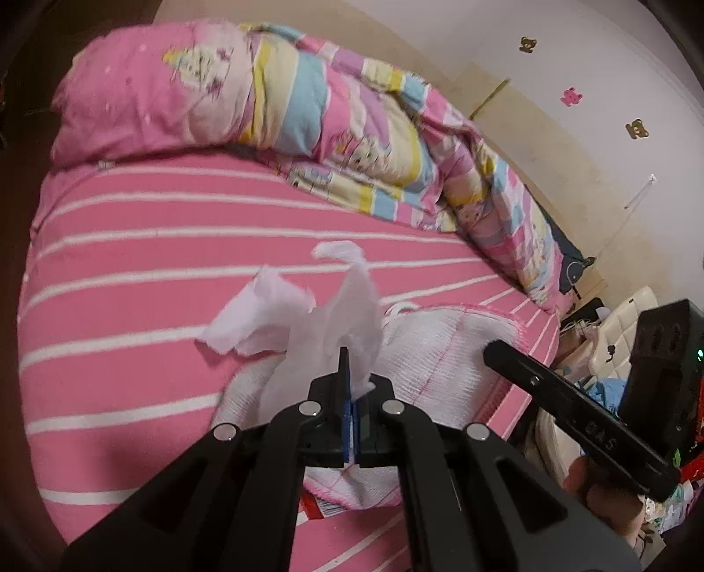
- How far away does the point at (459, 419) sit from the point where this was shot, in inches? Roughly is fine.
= 6
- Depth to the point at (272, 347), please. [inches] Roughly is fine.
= 10
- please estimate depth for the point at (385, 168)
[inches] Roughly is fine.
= 20
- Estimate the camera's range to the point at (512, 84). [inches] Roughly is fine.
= 50
